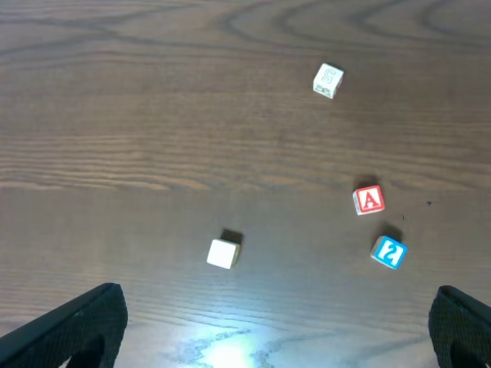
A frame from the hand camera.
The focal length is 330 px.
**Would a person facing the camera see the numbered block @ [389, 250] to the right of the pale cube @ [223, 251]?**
no

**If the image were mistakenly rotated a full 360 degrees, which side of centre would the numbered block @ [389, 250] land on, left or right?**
right

